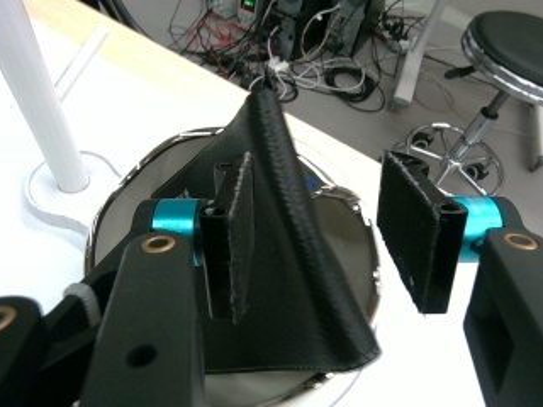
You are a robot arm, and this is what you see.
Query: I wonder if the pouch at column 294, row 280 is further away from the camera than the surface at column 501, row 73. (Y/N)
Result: N
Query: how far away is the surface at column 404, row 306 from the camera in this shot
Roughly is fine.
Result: The camera is 25 centimeters from the surface at column 404, row 306.
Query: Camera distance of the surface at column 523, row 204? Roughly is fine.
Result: That's 123 centimeters.
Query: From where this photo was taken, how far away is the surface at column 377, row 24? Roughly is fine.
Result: It's about 169 centimeters away.
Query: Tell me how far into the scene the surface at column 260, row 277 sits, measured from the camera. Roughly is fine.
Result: Maybe 14 centimeters.
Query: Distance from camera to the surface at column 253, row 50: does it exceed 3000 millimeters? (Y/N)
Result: N
